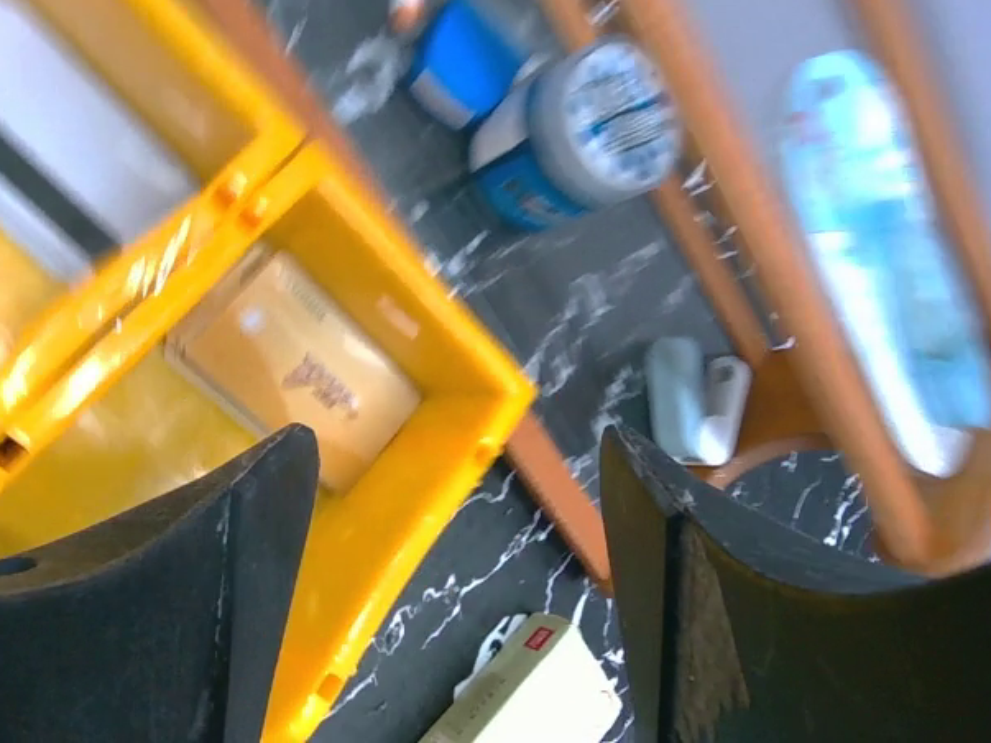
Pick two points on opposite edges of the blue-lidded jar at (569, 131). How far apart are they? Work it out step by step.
Physical span ≈ 6.2 cm
Edges: (540, 70), (605, 207)
Span in the image = √((605 - 540)² + (207 - 70)²) = 152 px
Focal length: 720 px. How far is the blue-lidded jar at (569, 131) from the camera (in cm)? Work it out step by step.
Depth = focal length × physical span / span in the image = 720 × 6.2 / 152 = 29.4 cm
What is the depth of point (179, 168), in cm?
26.6
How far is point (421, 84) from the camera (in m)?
0.31
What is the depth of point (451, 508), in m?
0.24
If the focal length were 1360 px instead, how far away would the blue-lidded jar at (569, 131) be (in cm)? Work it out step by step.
Depth = focal length × physical span / span in the image = 1360 × 6.2 / 152 = 55.5 cm
